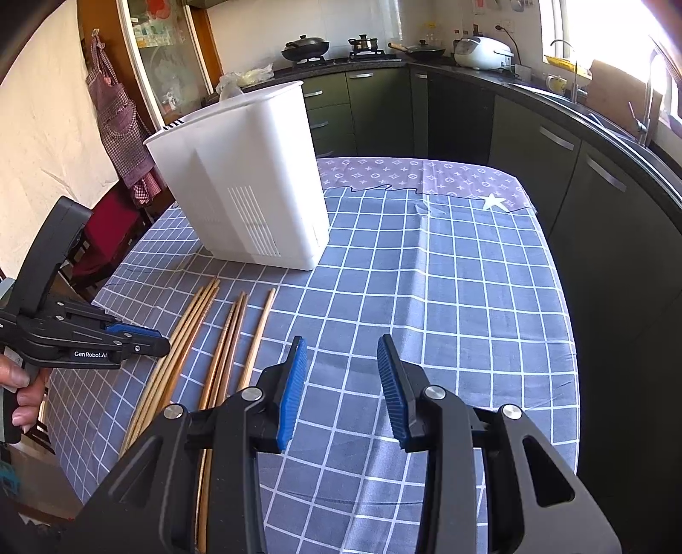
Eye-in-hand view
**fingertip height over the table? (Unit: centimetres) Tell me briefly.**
I'd estimate 5 centimetres.

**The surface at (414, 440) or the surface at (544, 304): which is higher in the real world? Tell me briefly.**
The surface at (414, 440) is higher.

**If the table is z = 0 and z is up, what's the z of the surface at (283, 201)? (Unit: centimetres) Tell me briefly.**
It's 8 centimetres up.

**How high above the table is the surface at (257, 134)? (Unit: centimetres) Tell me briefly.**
Its height is 14 centimetres.

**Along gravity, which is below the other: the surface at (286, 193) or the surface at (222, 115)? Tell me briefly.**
It's the surface at (286, 193).

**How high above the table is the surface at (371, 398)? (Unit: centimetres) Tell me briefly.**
Its height is 0 centimetres.

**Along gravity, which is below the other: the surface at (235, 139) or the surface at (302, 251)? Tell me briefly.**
The surface at (302, 251) is lower.

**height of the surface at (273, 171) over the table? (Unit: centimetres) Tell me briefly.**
It's 11 centimetres up.

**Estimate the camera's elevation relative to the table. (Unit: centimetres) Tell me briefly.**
It's 18 centimetres up.

